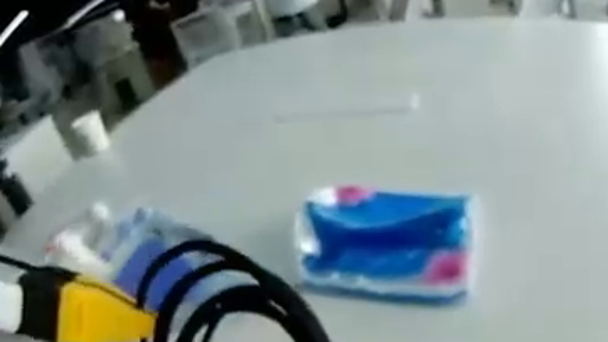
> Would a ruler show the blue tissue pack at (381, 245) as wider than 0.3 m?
nope
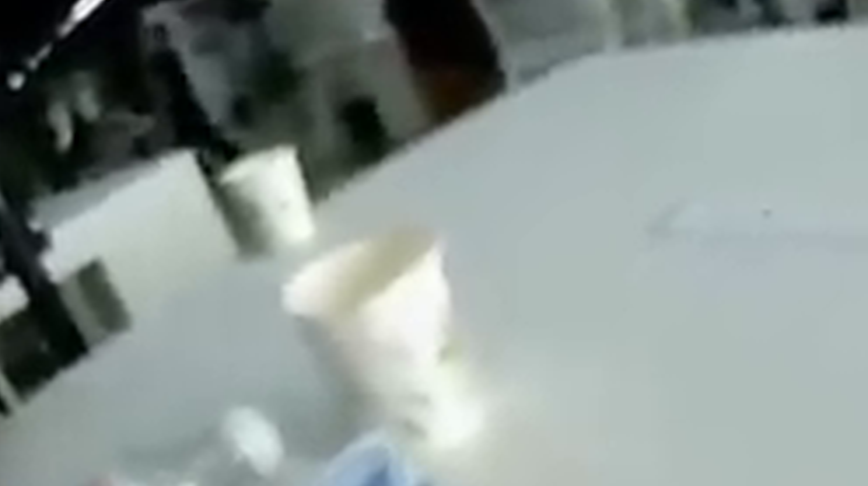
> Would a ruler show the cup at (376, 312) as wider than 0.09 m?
nope
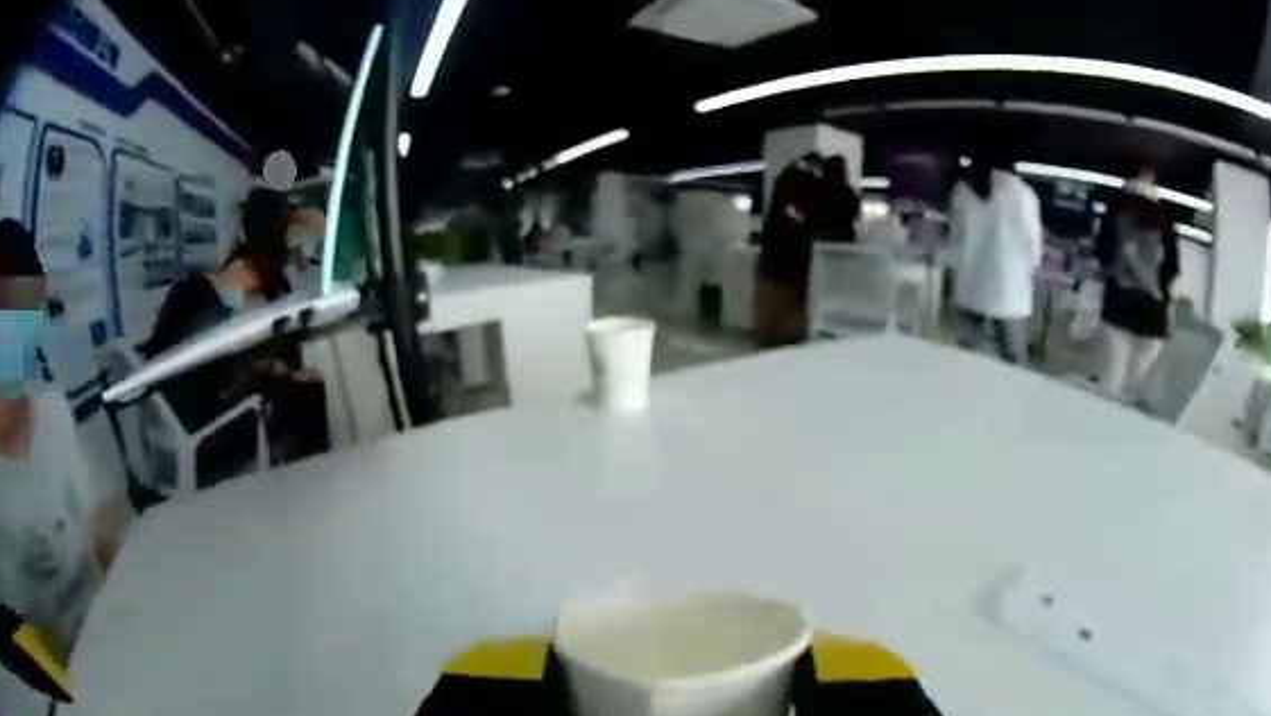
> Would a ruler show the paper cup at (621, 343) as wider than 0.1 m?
nope
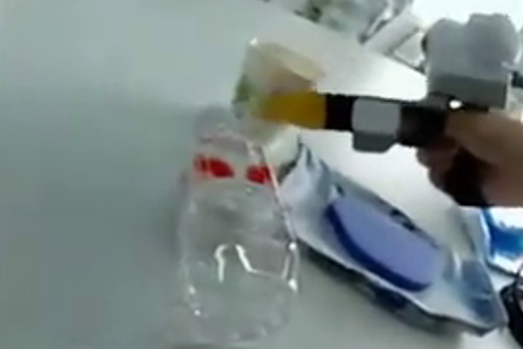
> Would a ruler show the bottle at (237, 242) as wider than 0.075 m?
nope
